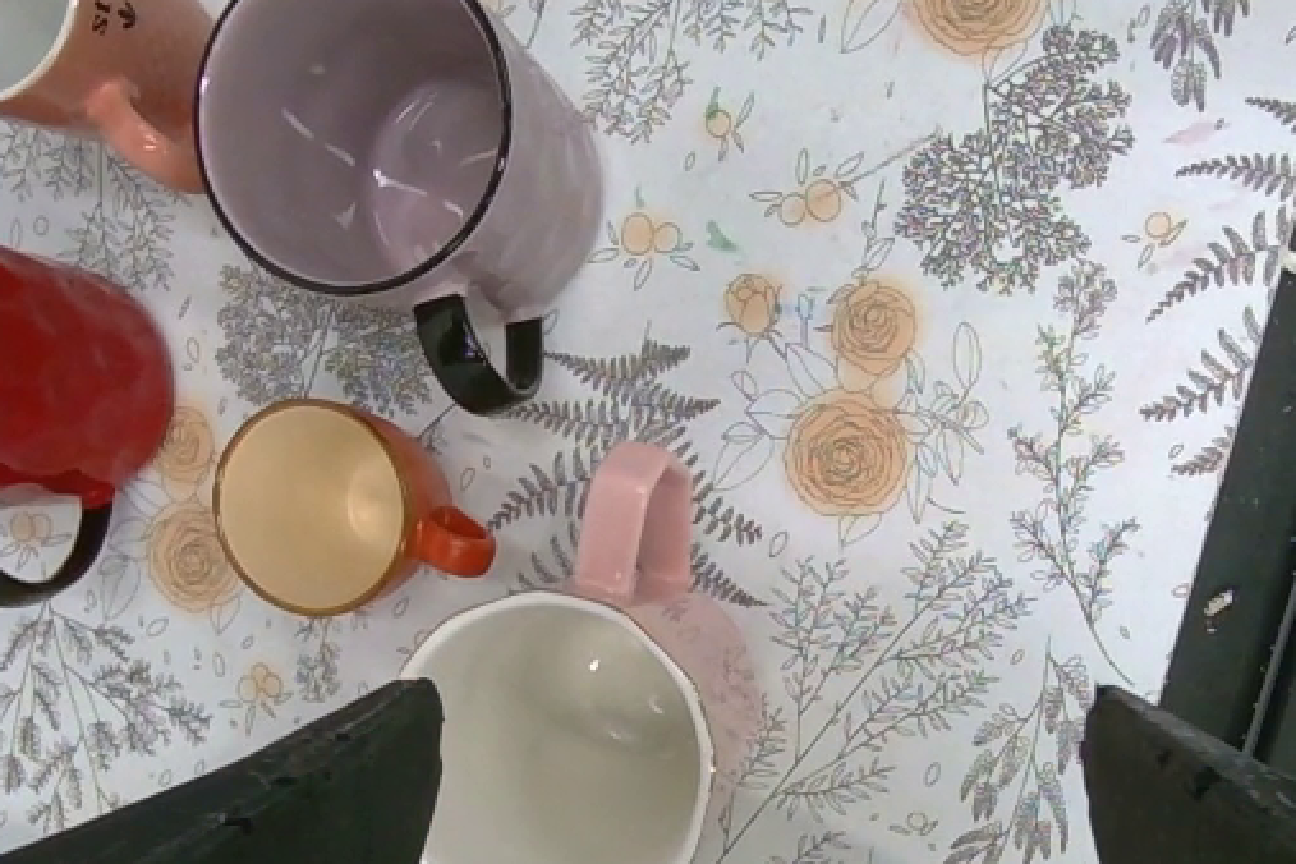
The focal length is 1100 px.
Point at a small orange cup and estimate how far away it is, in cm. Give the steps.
Location: (320, 504)
Endpoints: (315, 399), (372, 601)
Apparent size = √((372 - 315)² + (601 - 399)²) = 210 px
True size ≈ 6.2 cm
Depth = focal length · true size / apparent size = 1100 · 6.2 / 210 = 32.5 cm
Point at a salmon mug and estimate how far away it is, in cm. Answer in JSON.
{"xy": [14, 24], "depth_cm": 32.0}
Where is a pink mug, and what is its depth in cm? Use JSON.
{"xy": [578, 747], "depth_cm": 35.9}
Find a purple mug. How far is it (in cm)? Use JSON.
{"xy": [387, 139], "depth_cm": 36.0}
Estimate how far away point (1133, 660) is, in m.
0.34
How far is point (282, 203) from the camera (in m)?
0.31
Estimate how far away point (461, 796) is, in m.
0.28
